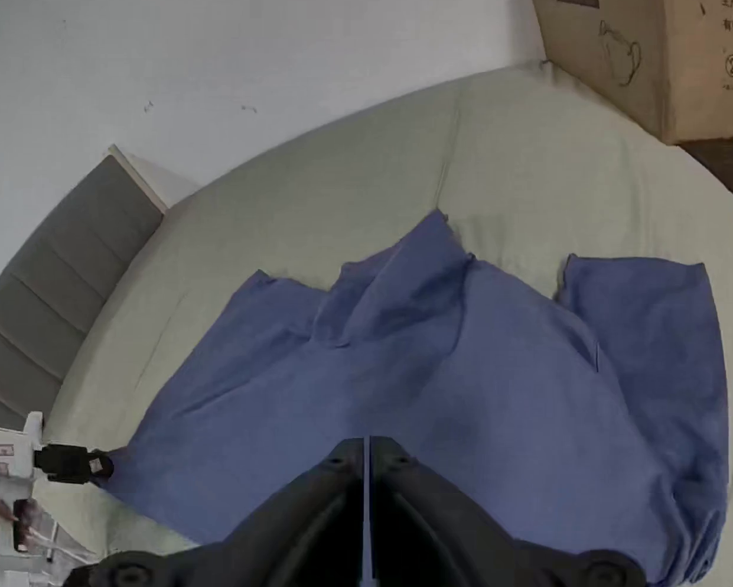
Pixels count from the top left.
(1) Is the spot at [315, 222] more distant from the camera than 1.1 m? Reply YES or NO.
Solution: NO
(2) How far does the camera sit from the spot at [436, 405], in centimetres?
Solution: 25.7
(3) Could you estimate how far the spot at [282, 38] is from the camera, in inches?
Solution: 30.9
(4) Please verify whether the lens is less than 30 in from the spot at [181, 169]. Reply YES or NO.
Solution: NO
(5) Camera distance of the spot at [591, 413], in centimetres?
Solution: 20.1
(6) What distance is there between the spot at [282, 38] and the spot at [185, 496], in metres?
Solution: 1.096
